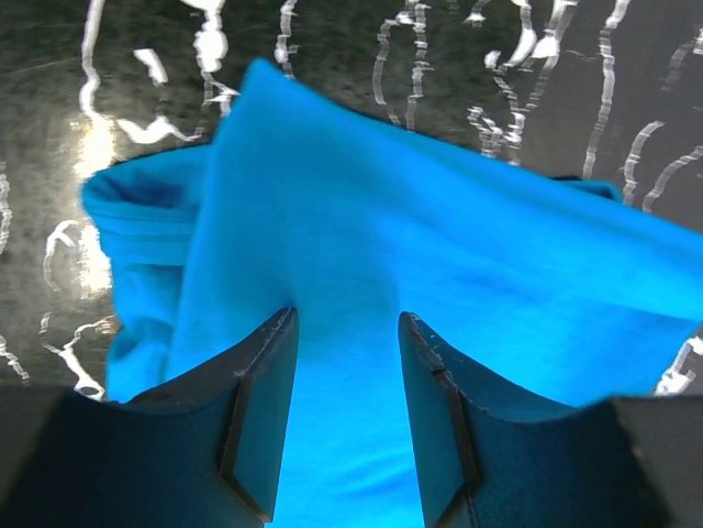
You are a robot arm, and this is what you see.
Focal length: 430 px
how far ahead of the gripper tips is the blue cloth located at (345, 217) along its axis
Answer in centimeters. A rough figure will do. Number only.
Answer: 3
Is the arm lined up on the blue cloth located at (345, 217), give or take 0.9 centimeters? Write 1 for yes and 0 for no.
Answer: 0
